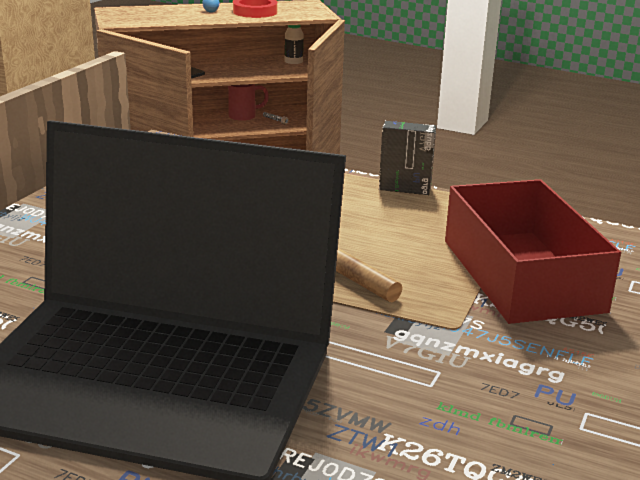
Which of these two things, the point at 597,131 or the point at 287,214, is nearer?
the point at 287,214

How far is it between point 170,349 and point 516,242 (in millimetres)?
481

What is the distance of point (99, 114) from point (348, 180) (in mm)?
422

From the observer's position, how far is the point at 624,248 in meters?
1.193

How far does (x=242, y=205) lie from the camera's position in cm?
94.6

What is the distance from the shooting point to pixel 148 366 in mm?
913

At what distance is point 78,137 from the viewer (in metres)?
0.973

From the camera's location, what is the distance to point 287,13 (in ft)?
7.269

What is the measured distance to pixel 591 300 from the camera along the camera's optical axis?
103.2cm

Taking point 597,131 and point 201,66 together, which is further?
point 597,131

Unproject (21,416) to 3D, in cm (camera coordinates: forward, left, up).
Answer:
(84.0, 26.7, -15.8)

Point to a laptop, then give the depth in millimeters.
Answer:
(176, 300), 986 millimeters

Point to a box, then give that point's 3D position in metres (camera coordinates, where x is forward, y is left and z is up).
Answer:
(407, 157), at (1.301, -0.121, 0.114)

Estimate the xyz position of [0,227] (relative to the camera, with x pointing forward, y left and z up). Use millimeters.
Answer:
(1202, 409, 16)

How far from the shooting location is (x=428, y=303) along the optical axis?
105.4cm

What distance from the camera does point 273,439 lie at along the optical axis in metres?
0.821

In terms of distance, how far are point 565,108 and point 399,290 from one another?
292.3 cm

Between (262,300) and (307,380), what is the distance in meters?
0.107

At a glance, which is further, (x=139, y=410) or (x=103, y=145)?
(x=103, y=145)
